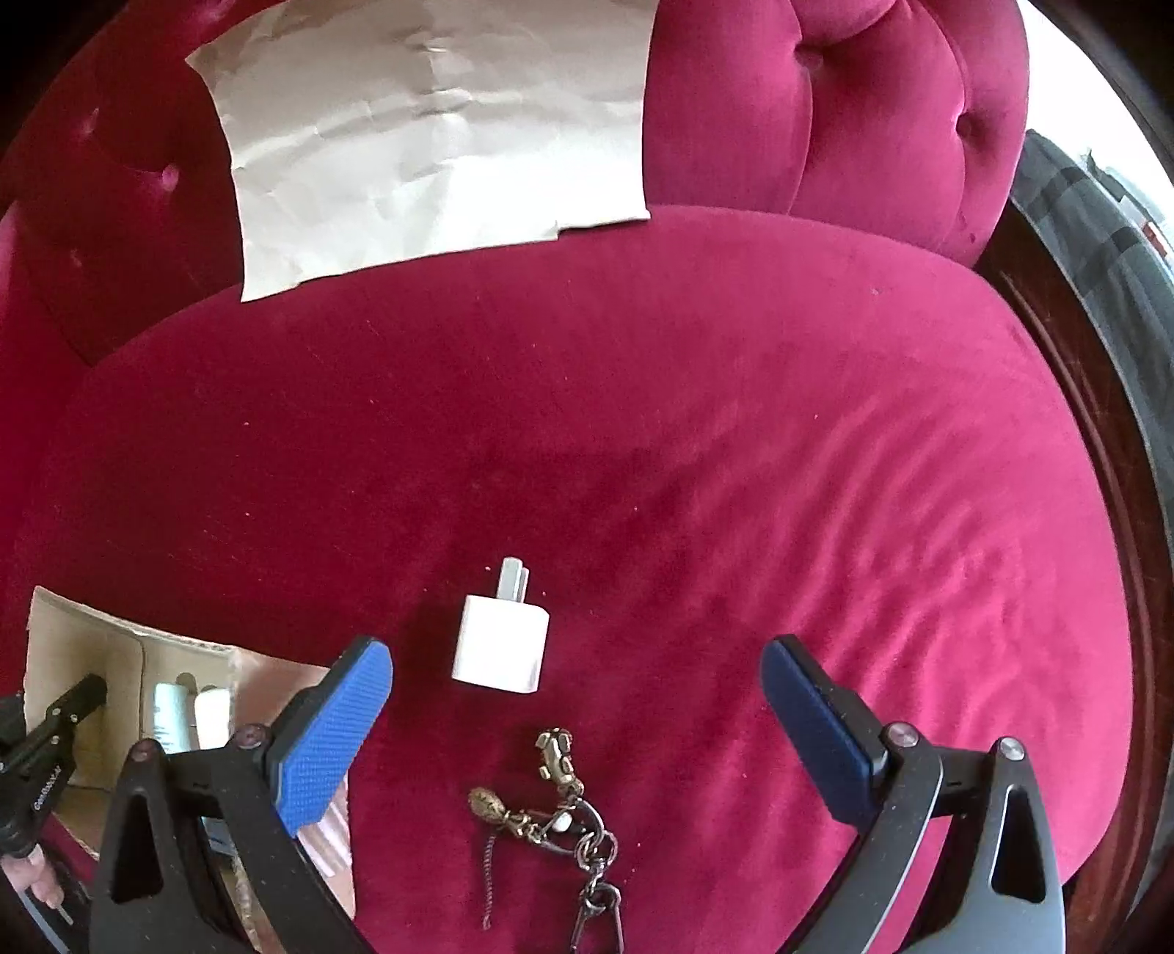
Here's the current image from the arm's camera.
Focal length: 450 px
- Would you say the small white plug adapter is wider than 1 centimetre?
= Yes
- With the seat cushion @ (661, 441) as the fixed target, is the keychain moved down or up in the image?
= up
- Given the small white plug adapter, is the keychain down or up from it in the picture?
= down
